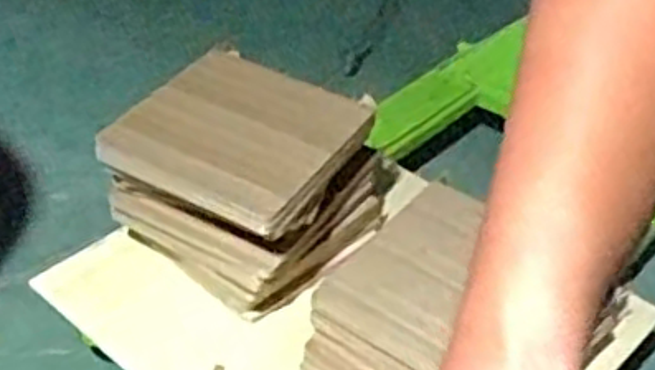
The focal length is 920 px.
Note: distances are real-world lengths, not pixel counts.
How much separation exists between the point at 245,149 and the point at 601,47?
122.1 centimetres

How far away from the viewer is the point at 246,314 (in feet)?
5.50

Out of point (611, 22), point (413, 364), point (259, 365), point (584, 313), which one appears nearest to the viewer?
point (584, 313)

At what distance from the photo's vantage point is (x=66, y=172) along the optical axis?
216.4 cm

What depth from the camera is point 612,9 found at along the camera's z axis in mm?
379

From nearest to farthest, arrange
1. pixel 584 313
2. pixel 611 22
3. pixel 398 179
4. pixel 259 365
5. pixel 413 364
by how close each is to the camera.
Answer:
pixel 584 313
pixel 611 22
pixel 413 364
pixel 259 365
pixel 398 179

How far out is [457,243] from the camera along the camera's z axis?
1.61 meters

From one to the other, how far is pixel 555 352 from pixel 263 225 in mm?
1145

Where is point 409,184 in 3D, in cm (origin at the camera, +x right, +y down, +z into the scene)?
(19.2, -0.2, 219.7)

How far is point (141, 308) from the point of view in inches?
66.27

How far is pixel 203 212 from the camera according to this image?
4.910ft

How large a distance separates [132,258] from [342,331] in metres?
0.49

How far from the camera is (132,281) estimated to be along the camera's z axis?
5.704 ft

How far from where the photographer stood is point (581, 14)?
1.266 ft

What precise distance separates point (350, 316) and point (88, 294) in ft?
1.75

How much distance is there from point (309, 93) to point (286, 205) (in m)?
0.36

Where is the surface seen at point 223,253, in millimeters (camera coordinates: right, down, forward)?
(-178, 116, 1556)

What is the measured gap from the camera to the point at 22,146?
2188mm

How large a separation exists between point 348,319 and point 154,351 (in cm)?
37.9

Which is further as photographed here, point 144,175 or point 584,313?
point 144,175

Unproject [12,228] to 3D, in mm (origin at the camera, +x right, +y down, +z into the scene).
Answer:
(-717, 100, 2042)

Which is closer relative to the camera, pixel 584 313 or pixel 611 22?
pixel 584 313
